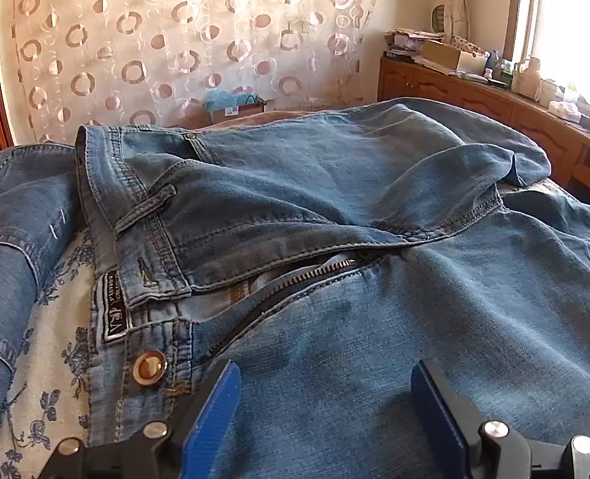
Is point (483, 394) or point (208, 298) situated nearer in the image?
point (483, 394)

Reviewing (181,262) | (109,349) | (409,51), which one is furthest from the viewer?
(409,51)

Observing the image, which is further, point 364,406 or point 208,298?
point 208,298

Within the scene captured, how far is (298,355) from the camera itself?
0.405ft

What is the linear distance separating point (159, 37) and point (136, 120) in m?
0.524

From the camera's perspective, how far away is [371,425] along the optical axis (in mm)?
97

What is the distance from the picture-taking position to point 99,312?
0.511 ft

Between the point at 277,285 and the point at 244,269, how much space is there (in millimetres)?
26

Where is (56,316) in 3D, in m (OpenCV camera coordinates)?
(-0.153, 0.042, 0.160)

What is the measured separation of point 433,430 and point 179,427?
0.236 ft

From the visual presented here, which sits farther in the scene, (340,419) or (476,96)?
(476,96)

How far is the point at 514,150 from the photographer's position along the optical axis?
1.127ft

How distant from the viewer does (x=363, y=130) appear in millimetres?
344

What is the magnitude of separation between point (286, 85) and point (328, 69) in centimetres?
29.2

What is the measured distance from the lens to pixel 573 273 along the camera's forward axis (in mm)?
152

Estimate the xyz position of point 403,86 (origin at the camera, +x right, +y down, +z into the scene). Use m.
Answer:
(0.667, -1.017, 1.847)

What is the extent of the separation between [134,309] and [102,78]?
1.957 m

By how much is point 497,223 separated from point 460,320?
0.099 metres

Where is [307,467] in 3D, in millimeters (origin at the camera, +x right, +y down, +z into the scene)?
(2, 73, 85)

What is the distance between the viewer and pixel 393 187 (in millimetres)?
231

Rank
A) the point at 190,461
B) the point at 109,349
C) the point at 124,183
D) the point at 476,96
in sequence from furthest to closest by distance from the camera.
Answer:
1. the point at 476,96
2. the point at 124,183
3. the point at 109,349
4. the point at 190,461

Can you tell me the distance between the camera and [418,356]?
120 millimetres

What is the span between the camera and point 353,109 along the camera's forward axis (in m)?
0.395
